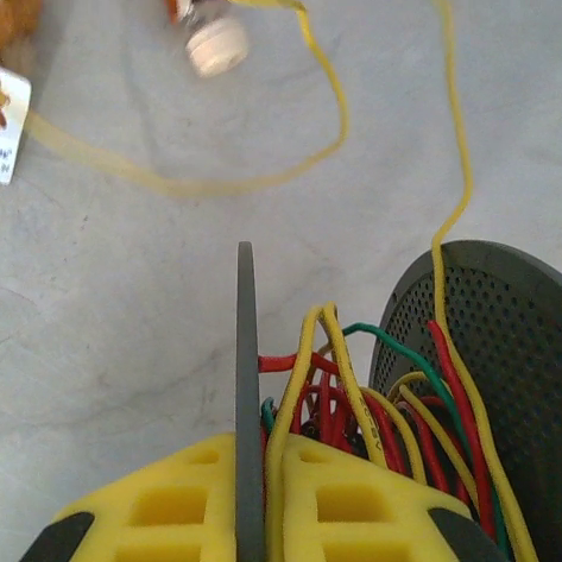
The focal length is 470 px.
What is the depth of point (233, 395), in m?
0.271
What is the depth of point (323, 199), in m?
0.291
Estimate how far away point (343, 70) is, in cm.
29.9
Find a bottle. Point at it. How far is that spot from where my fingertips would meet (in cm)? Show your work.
Where the fingertips would meet: at (258, 459), depth ~ 9.3 cm
Bottle: at (215, 35), depth ~ 24.7 cm
Forward = object depth - fingertip depth = 24.7 - 9.3 = 15.4 cm
Right of the fingertips ~ -2.2 cm
Down from the fingertips ~ -16.7 cm
Straight-line distance = sqrt(forward**2 + right**2 + down**2) = sqrt(15.4**2 + (-2.2)**2 + (-16.7)**2) = 22.8 cm
